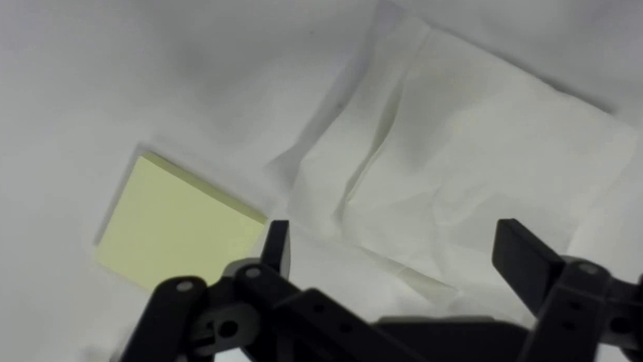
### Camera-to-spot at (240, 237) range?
22.4 cm from the camera.

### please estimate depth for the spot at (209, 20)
Depth: 19.2 cm.

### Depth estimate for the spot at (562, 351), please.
7.4 cm or so.

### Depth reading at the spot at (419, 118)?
The depth is 20.3 cm.

